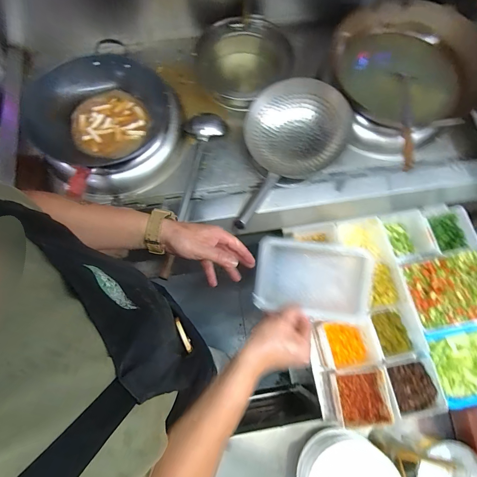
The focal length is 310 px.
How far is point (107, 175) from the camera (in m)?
0.825
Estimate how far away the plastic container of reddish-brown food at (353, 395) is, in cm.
73.6
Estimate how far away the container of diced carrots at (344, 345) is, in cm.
75.9
